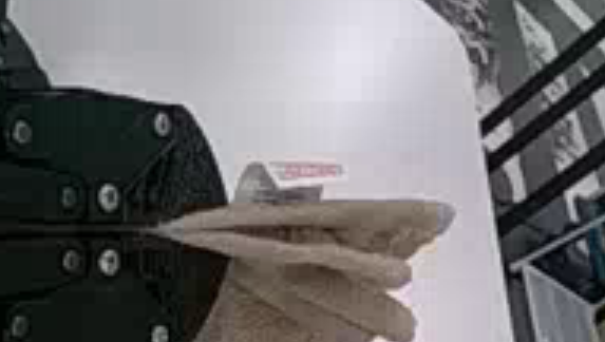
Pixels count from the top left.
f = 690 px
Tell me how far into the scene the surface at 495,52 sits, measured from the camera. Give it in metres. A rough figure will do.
Around 3.5 m
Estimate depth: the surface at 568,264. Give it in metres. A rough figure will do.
Around 2.5 m
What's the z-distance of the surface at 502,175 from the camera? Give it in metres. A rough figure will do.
Around 2.6 m
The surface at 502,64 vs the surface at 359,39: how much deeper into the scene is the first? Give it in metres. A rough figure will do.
Around 2.9 m
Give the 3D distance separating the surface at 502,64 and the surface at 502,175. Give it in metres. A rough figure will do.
Around 1.1 m
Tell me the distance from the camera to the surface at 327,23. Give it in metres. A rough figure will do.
Around 0.6 m
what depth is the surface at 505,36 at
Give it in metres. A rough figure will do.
Around 3.8 m
